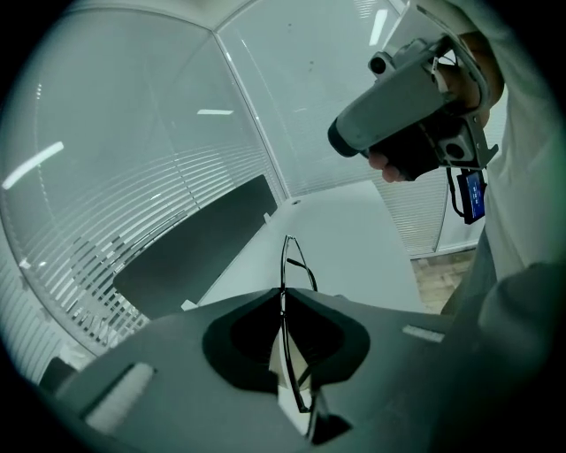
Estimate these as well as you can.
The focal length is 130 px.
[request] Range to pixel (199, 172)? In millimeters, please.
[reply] 442 mm
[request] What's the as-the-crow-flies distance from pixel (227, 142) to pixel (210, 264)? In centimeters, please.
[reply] 56.5 cm
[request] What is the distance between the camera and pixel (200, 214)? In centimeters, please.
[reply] 41.2 cm
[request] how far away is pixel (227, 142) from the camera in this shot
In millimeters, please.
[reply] 567 mm
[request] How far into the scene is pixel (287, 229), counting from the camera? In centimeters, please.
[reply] 58.6 cm
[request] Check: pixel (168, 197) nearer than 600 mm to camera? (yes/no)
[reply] Yes
